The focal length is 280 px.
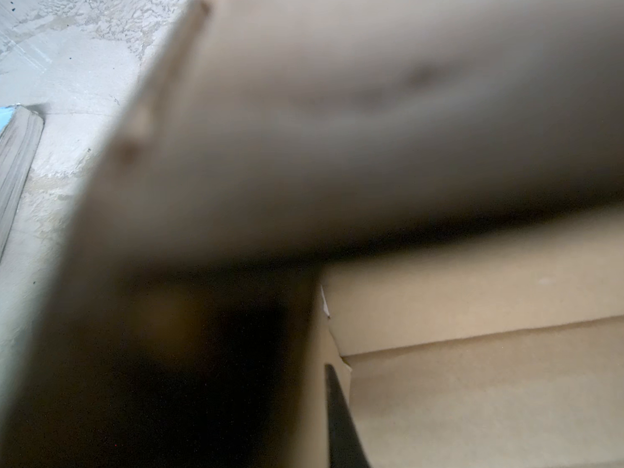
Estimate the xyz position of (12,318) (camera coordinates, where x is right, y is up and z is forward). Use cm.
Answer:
(-20.1, -5.3, 19.1)

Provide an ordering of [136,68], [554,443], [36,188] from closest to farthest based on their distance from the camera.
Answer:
[554,443] → [36,188] → [136,68]

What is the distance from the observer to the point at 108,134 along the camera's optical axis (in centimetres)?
22.3

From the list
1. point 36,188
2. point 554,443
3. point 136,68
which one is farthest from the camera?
point 136,68

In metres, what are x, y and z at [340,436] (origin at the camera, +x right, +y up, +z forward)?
(0.007, -0.043, 0.066)

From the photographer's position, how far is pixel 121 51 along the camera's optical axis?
0.813ft

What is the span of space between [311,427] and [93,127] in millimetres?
262

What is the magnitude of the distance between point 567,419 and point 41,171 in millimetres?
372

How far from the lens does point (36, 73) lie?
25.6cm

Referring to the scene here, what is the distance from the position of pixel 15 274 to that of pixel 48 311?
42mm

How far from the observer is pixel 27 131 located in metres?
0.22

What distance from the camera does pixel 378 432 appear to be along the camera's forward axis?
0.484 ft

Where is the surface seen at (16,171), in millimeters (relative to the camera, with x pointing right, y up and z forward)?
(-228, 46, 215)

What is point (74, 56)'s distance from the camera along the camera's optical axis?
0.26 metres

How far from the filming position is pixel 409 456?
0.14m

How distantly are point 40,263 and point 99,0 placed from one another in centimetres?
25.4

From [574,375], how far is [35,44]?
0.49 meters

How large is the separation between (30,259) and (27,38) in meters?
0.23

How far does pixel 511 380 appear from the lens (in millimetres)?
146

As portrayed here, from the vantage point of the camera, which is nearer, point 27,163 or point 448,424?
point 448,424

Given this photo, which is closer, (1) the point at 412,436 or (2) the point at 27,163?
(1) the point at 412,436

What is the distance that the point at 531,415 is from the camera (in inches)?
5.55

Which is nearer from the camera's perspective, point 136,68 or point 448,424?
point 448,424
